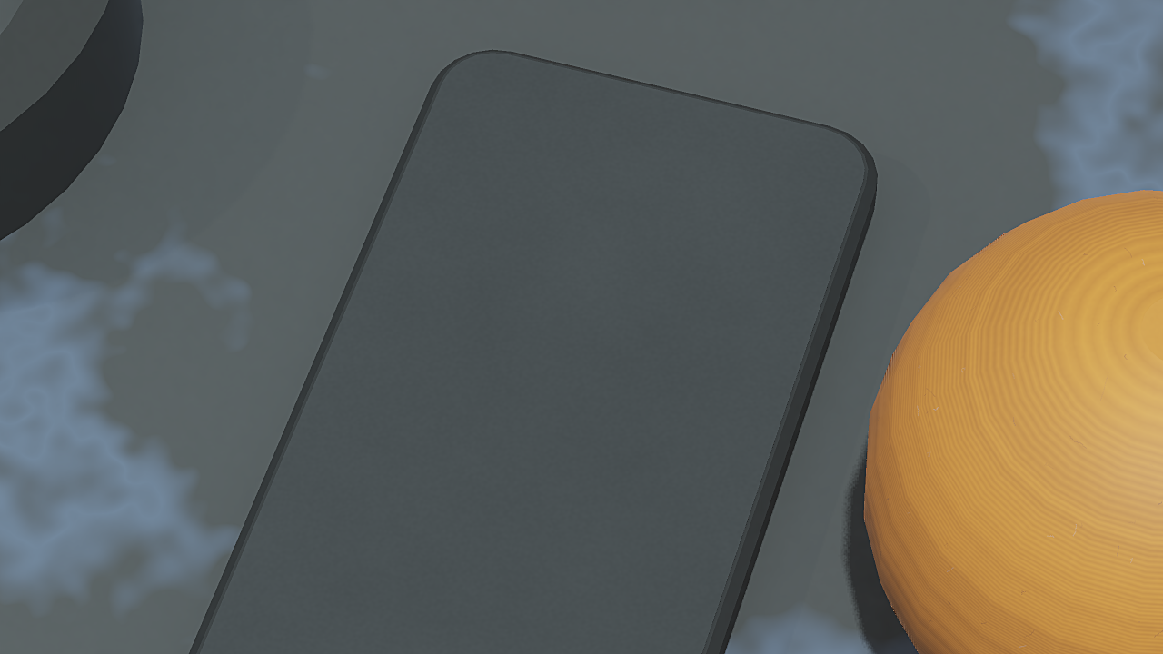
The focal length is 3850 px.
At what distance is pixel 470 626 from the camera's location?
21.28 inches

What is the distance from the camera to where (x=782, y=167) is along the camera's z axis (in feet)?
1.92

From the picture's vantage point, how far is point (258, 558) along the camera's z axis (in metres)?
0.55

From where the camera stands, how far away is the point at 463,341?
1.864ft

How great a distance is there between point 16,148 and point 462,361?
0.247ft

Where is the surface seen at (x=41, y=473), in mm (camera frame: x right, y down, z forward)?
(-79, 22, 566)

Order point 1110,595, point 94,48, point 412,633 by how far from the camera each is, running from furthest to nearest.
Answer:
point 94,48 > point 412,633 > point 1110,595

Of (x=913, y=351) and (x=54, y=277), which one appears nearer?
(x=913, y=351)

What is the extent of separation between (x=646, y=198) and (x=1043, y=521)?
11.7 cm

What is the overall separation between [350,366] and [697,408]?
0.05 metres

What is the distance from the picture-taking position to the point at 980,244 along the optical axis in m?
0.59

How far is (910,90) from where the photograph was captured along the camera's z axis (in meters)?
0.60

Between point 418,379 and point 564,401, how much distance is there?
2.2 cm

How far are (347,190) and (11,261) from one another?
0.05 m

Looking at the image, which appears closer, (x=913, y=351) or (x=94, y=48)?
(x=913, y=351)

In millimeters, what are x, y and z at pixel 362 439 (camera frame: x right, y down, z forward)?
(-32, 16, 559)

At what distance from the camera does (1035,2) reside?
24.12 inches

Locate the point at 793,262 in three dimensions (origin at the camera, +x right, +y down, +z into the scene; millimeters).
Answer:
(32, -10, 575)

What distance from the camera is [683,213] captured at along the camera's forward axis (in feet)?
1.90

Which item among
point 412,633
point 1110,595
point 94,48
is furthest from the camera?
point 94,48

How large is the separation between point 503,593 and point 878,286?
0.08 m

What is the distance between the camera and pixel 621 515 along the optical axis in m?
0.55
